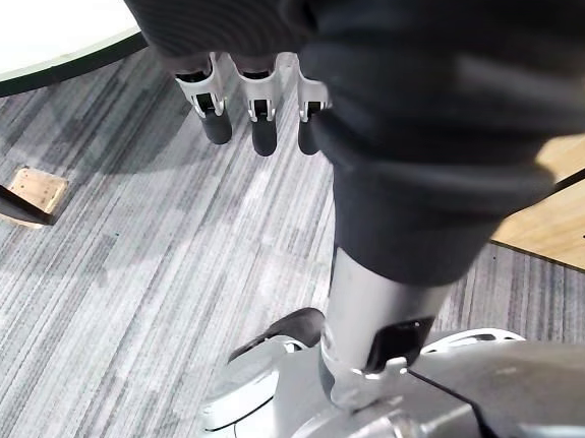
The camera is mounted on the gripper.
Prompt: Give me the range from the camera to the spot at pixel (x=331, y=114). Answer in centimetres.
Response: Estimated at 6.5 centimetres.

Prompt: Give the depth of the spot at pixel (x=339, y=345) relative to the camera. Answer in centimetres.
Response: About 8.7 centimetres from the camera.

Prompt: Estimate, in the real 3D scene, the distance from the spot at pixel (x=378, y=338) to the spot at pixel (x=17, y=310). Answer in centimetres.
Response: My estimate is 71.1 centimetres.

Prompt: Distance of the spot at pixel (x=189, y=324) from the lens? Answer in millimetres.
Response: Its depth is about 562 millimetres.

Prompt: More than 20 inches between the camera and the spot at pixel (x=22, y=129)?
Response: yes

